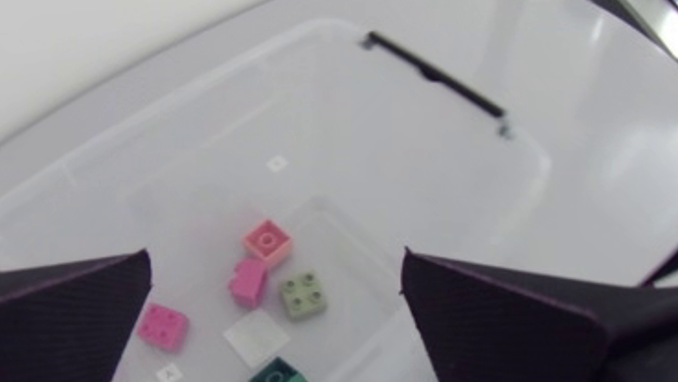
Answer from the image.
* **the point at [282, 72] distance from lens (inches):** 10.9
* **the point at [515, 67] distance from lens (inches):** 22.1
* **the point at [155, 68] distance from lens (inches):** 19.7
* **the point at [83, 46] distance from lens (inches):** 17.1
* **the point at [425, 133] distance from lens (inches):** 11.0
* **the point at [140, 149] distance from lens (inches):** 8.8
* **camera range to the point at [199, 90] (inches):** 9.2
